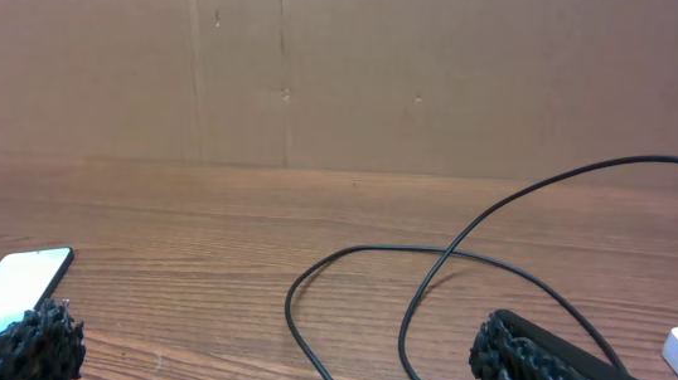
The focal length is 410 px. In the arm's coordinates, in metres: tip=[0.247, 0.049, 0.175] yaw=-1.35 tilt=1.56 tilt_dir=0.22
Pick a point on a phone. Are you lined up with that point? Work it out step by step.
Phone: at (20, 282)
Where the gripper would land if lowered vertically: below the picture
Gap right in the picture ≈ -0.275 m
Gap up in the picture ≈ 0.248 m
Picture right, in the arm's axes = (cos(yaw), sin(yaw)) = (cos(-1.35), sin(-1.35)) = (0.219, -0.976)
Picture up, in the arm's axes = (-sin(yaw), cos(yaw)) = (0.976, 0.219)
Move = gap right * picture right + gap up * picture up = -0.275 * (0.219, -0.976) + 0.248 * (0.976, 0.219) = (0.182, 0.323) m
Goal = tip + move = (0.247, 0.049) + (0.182, 0.323) = (0.429, 0.372) m
Length of the move = sqrt(0.182^2 + 0.323^2) = 0.371 m
Lined up (within 0.02 m)? 0.371 >= 0.02, so no
